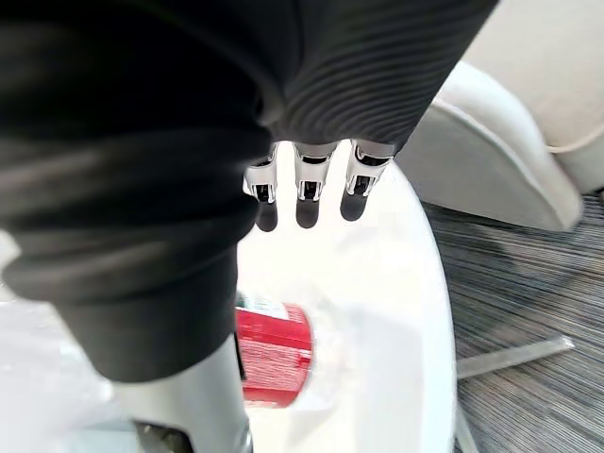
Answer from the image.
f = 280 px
nearer the camera, pixel 483,315 or pixel 498,56 = Pixel 498,56.
point-to-point distance pixel 540,291–pixel 123,389 = 69.1 cm.
depth reading for pixel 123,389 = 6.7 cm.
depth order pixel 469,309 vs pixel 220,301 - farther = Pixel 469,309.
measured depth of pixel 540,291 = 53.5 cm.
pixel 395,433 to pixel 469,309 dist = 57.8 cm.
Euclidean distance pixel 483,315 to pixel 220,301 = 69.3 cm.
